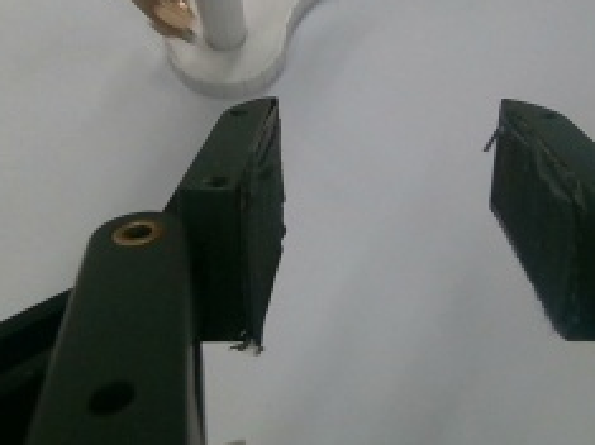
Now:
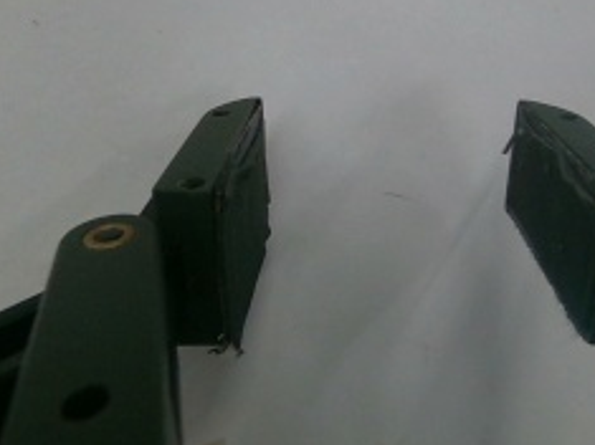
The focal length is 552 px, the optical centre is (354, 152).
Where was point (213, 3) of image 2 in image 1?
[360, 371]
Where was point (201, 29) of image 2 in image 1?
[355, 388]
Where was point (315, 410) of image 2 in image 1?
out of view
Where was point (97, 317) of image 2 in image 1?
on the gripper
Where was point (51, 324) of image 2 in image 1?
on the gripper
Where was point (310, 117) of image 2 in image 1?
[415, 432]
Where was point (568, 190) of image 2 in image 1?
on the gripper
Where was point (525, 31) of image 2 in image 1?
[526, 359]
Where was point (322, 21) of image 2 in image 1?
[416, 372]
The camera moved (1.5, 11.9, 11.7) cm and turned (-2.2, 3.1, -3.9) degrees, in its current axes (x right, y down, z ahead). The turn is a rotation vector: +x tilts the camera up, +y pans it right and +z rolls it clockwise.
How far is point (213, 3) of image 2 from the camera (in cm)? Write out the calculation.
Match in image 1: (360, 371)
Lens distortion: small
Corrected for the turn = (360, 371) rotated by (2.2, -3.1, 3.9) degrees = (316, 346)
Shift in y = 346 - 3 = 343 px
Pixels from centre = 346 - 152 = 194 px
Depth = (focal length * move down - pixels from centre * move ahead) / shift = (552 * 11.9 - 194 * 11.7) / 343 = (6568.8 - 2269.8) / 343 = 4299 / 343 = 12.5 cm
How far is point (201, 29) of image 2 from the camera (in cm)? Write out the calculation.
Match in image 1: (355, 388)
Lens distortion: small
Corrected for the turn = (355, 388) rotated by (2.2, -3.1, 3.9) degrees = (310, 362)
Shift in y = 362 - 29 = 333 px
Pixels from centre = 362 - 152 = 210 px
Depth = (focal length * move down - pixels from centre * move ahead) / shift = (552 * 11.9 - 210 * 11.7) / 333 = (6568.8 - 2457) / 333 = 4111.8 / 333 = 12.3 cm
